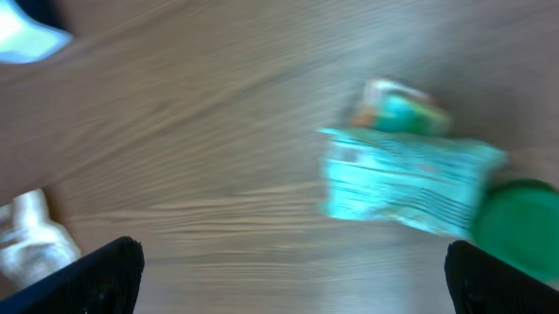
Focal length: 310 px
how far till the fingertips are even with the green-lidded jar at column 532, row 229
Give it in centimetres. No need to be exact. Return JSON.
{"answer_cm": 8}
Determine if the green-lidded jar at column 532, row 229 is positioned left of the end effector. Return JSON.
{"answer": false}
